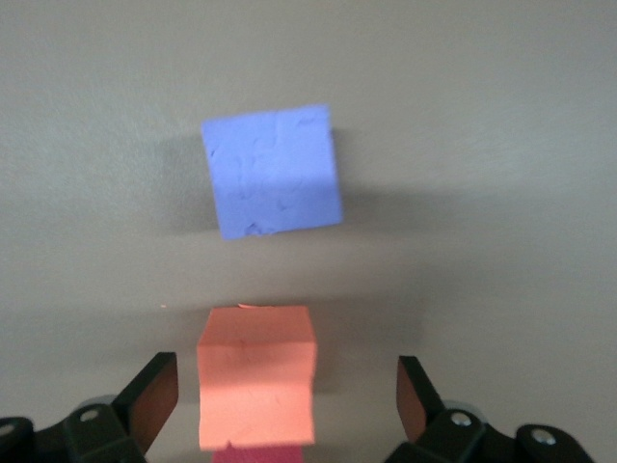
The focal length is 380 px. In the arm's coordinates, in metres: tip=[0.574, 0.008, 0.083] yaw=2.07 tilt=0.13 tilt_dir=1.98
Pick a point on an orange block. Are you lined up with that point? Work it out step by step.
Orange block: pixel (255, 351)
Going straight down, the gripper lands at: (283, 345)
Gap right in the image ~ -0.014 m
Gap up in the image ~ -0.001 m
Image right, in the arm's axes = (cos(yaw), sin(yaw)) = (cos(2.07), sin(2.07)) = (-0.479, 0.878)
Image up, in the arm's axes = (-sin(yaw), cos(yaw)) = (-0.878, -0.479)
Move = gap right * image right + gap up * image up = -0.014 * (-0.479, 0.878) + (-0.001) * (-0.878, -0.479) = (0.008, -0.012) m
New position = tip + move = (0.574, 0.008) + (0.008, -0.012) = (0.582, -0.004) m
Distance to move = sqrt(0.008**2 + (-0.012)**2) = 0.014 m
Lined up (within 0.02 m)? 0.014 < 0.02, so yes
